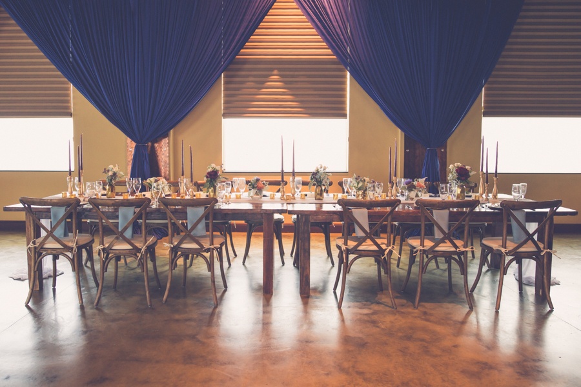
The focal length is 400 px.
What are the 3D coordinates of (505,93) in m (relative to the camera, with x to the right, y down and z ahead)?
(3.12, -1.46, 5.80)

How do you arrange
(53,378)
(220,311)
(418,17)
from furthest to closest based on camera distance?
(418,17) > (220,311) > (53,378)

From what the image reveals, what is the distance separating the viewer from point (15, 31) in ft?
19.0

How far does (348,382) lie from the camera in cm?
208

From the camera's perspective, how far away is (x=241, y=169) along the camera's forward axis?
19.9 ft

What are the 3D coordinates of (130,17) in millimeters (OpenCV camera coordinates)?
(-2215, -2439, 5551)

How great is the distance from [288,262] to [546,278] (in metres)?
2.38

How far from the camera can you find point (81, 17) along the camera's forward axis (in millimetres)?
5543

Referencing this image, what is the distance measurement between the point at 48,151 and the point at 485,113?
258 inches

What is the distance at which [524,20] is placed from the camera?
5691mm

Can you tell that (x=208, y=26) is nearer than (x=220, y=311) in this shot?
No

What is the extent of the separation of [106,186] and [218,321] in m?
1.97

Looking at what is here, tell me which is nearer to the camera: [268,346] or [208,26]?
[268,346]

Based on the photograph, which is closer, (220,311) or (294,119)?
(220,311)

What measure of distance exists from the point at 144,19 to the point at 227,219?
12.5ft

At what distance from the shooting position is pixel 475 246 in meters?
5.15

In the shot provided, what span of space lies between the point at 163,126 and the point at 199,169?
31.6 inches

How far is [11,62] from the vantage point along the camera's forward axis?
5.83m

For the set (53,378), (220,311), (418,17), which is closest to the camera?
(53,378)

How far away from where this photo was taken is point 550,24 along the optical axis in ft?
18.7

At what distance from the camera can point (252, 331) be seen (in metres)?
2.66

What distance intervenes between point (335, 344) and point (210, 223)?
127cm

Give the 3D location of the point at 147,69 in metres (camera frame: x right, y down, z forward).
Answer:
(-2.00, -1.73, 5.61)
